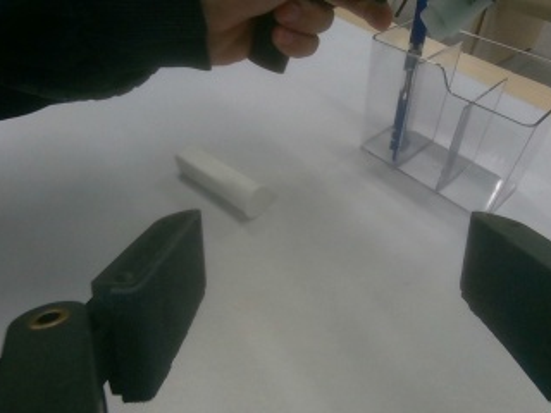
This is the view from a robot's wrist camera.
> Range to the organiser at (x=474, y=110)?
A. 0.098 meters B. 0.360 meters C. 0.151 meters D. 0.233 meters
D
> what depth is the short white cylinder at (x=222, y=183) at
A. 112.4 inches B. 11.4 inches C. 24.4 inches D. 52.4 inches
B
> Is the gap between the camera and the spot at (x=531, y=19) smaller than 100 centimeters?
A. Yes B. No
B
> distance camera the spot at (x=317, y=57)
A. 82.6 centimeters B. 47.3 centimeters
B
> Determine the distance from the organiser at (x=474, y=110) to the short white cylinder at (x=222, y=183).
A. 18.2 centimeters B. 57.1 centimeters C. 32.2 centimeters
A
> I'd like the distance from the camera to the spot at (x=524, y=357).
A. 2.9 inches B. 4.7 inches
A
